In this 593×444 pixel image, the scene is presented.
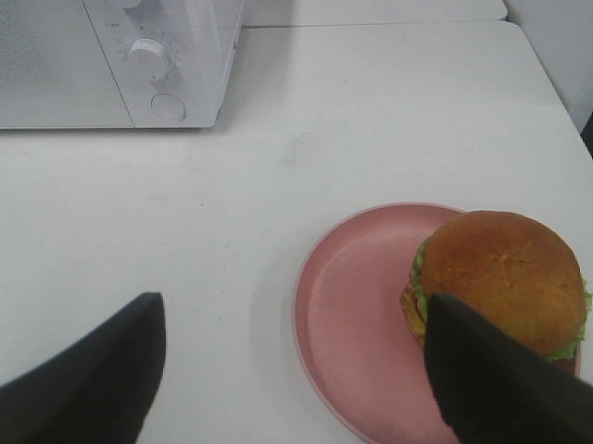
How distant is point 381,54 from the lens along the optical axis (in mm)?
634

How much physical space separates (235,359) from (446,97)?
1.296ft

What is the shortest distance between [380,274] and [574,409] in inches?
13.05

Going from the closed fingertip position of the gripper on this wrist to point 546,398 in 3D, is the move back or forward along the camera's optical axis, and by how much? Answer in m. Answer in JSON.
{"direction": "back", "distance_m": 0.047}

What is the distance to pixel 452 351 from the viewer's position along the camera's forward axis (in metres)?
0.104

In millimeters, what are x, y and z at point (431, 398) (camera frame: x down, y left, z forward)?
(137, -95, 329)

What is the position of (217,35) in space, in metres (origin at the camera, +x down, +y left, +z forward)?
(-0.189, 0.089, 0.521)

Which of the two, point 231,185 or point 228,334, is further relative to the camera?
point 231,185

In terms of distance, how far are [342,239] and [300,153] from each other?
0.139m

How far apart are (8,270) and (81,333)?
0.354ft

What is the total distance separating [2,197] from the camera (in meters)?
0.489

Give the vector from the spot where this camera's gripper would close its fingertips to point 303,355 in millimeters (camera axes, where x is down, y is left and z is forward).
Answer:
(79, -5, 217)

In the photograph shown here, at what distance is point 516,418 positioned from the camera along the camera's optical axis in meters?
0.079

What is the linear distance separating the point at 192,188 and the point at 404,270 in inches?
9.09

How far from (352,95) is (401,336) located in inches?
12.60

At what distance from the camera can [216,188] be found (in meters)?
0.482

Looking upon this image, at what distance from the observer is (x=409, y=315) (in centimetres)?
35.0

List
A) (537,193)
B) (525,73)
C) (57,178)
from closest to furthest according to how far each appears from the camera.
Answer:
(537,193), (57,178), (525,73)

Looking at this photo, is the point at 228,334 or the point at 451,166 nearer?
the point at 228,334

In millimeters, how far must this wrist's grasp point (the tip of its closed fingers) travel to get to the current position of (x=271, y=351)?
257

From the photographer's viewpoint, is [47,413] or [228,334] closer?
[47,413]

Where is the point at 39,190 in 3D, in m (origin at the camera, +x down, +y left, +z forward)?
(-0.015, 0.272, 0.494)

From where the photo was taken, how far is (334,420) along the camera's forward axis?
1.073 ft

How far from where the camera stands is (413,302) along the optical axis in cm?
33.9

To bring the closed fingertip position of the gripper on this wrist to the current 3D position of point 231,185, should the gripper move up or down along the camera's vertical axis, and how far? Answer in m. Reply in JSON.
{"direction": "up", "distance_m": 0.051}

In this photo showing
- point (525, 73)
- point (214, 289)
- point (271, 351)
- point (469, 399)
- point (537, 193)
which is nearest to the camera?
point (469, 399)

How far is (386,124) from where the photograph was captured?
1.759 ft
